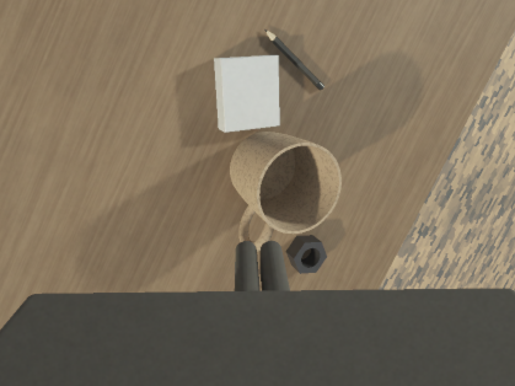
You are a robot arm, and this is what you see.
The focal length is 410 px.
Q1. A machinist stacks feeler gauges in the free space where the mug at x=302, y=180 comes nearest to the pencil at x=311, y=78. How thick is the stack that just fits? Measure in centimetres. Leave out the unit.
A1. 6.1

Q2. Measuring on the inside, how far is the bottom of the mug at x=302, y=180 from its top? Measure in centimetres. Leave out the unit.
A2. 7.9

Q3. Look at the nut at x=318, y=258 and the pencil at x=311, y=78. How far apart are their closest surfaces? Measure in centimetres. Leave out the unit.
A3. 16.7

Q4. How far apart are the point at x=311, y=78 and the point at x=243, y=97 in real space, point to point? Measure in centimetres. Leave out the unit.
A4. 8.3

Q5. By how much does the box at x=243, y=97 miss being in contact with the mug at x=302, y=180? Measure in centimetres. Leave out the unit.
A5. 0.6

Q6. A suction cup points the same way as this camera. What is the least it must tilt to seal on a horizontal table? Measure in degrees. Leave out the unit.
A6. 29

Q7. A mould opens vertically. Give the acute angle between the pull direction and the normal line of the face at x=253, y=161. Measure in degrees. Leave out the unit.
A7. 88

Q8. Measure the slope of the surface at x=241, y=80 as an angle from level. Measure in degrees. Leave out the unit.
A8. 0

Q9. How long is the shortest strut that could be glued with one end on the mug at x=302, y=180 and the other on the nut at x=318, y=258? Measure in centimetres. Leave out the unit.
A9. 5.6

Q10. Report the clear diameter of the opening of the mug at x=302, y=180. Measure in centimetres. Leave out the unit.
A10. 8.0

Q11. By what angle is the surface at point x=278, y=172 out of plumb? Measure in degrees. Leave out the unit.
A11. 90

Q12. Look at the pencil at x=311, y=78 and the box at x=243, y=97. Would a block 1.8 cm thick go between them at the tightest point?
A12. No

